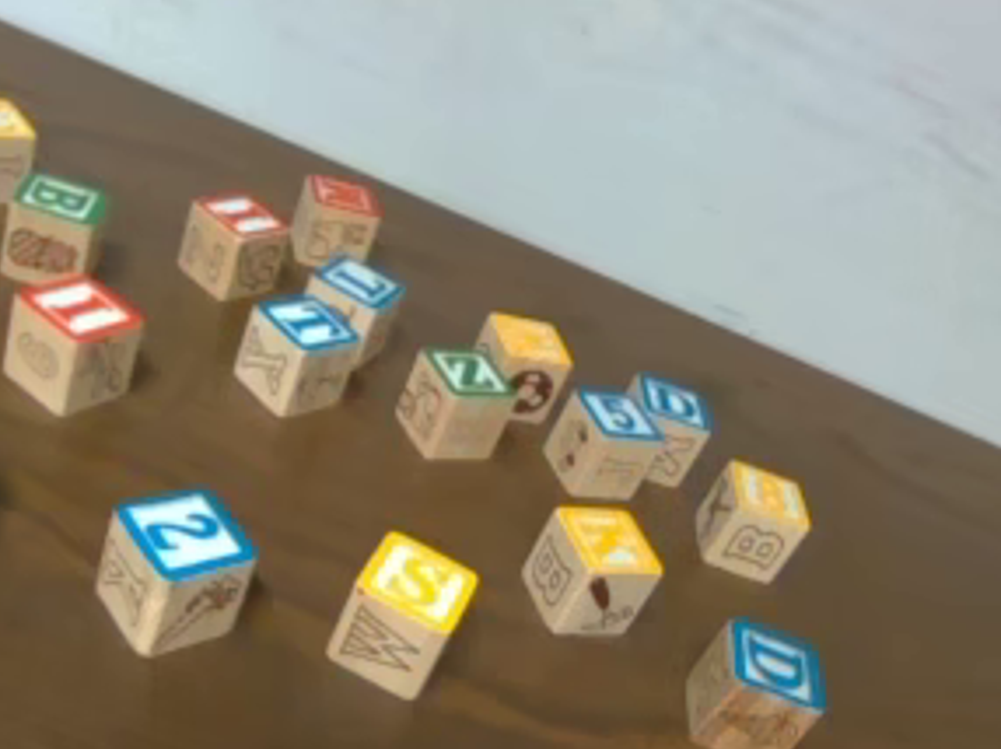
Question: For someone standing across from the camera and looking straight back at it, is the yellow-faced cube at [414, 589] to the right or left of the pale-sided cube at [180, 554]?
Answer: Left

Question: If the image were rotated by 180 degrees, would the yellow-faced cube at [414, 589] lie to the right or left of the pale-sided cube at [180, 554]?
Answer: Left

